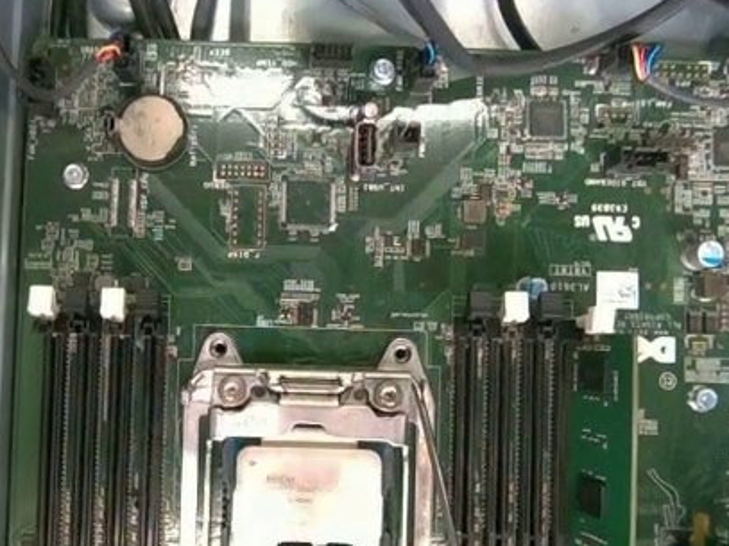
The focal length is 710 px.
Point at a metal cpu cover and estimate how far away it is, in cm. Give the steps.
Position in the image: (294, 453)
Edge pixels: (183, 481), (430, 488)
Apparent size = √((430 - 183)² + (488 - 481)²) = 247 px
True size ≈ 7.4 cm
Depth = focal length · true size / apparent size = 710 · 7.4 / 247 = 21.3 cm
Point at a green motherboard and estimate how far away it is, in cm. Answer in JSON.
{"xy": [561, 237], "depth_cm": 21.9}
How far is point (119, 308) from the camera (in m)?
0.200
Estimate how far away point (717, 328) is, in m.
0.217
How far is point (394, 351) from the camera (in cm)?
21.6
